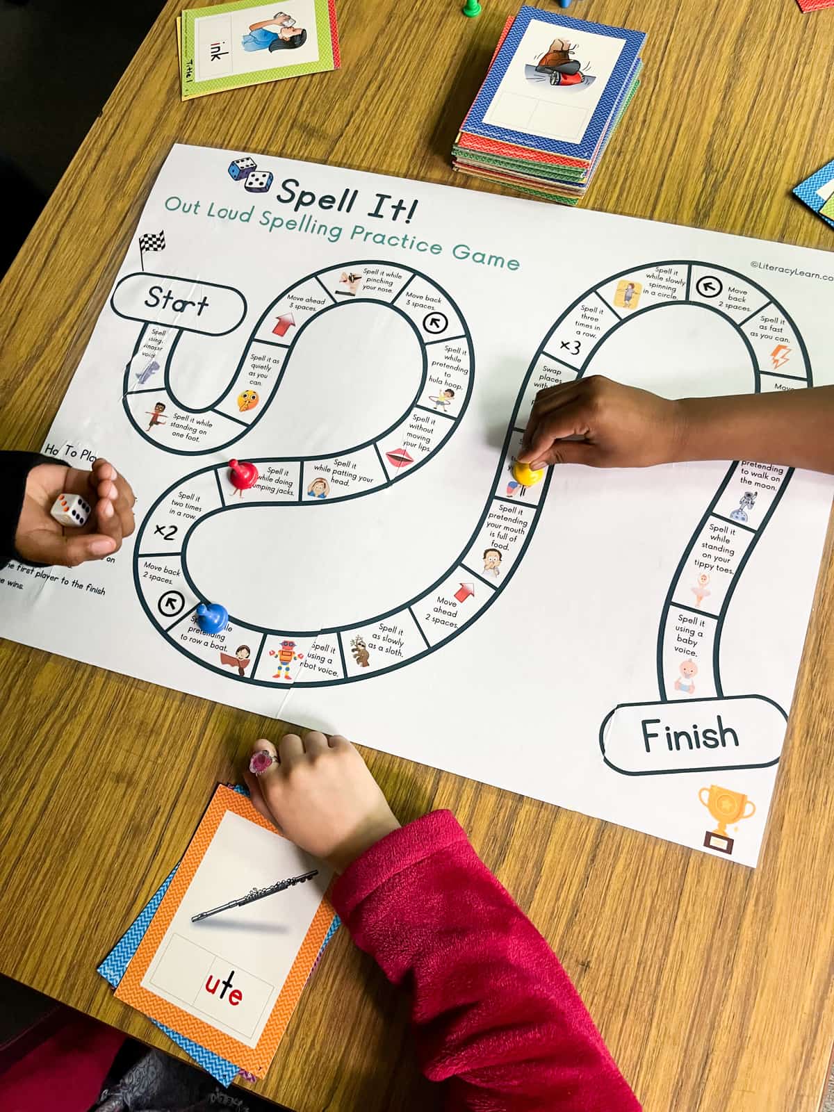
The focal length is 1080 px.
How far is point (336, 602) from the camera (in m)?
0.548
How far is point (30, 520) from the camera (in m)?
0.575
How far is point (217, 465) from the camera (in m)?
0.587
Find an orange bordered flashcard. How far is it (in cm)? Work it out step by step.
Pixel: (236, 943)
Edge pixels: (207, 1048), (258, 814)
Size in pixels = √((258 − 207)² + (1048 − 814)²) = 239 px
True size ≈ 11.2 cm
Distance = focal length × true size / size in pixels = 1080 × 11.2 / 239 = 50.6 cm
